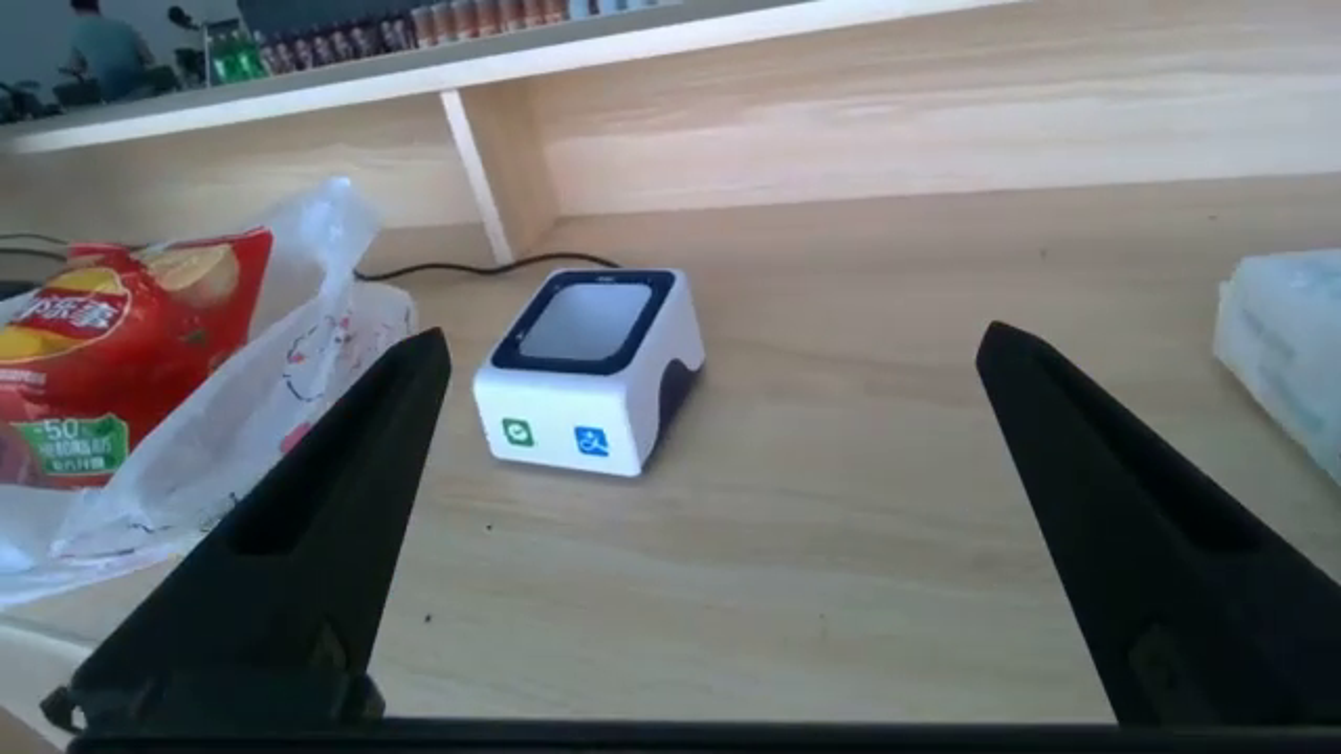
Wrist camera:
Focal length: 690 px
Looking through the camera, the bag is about 40.6 centimeters away.
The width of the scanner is 13.0 centimeters.
